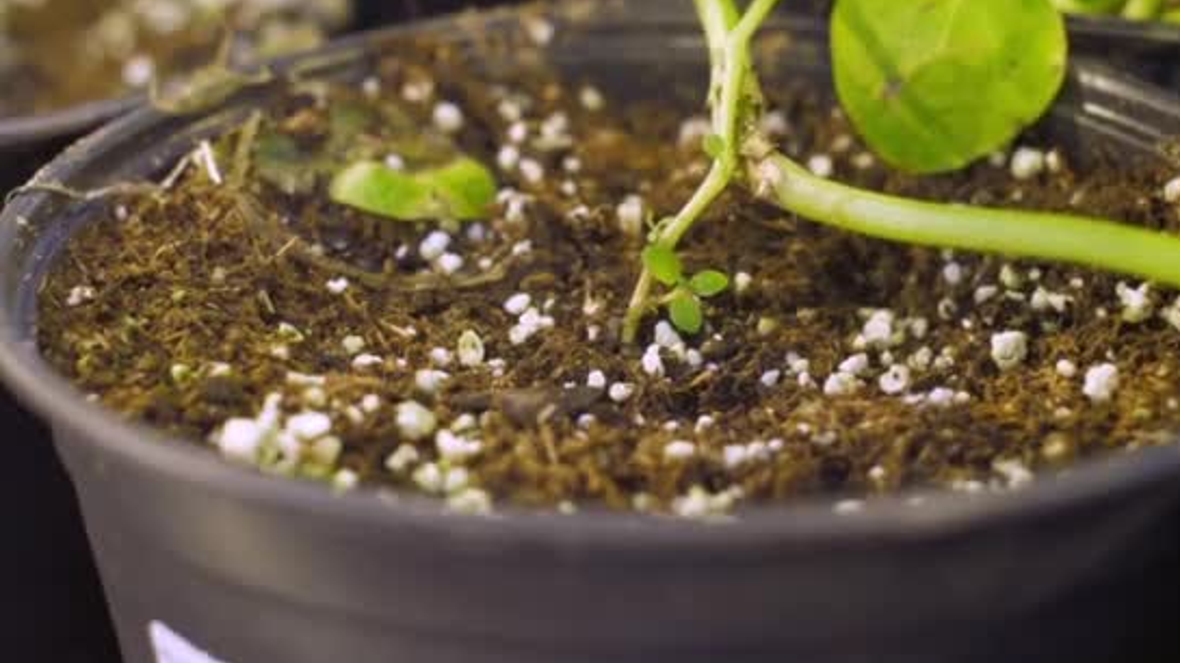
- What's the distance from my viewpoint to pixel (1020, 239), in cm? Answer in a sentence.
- The depth of pixel (1020, 239) is 21.9 centimeters.
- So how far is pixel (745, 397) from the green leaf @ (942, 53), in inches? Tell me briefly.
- Straight-line distance, pixel (745, 397) to the green leaf @ (942, 53): 1.7 inches.
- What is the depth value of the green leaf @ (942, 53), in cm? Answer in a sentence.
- In camera coordinates, the green leaf @ (942, 53) has a depth of 25.3 centimeters.
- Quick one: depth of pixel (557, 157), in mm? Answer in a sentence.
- Pixel (557, 157) lies at roughly 277 millimeters from the camera.
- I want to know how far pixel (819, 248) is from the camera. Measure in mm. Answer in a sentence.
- In camera coordinates, pixel (819, 248) has a depth of 256 millimeters.
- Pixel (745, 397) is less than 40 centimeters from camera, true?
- Yep
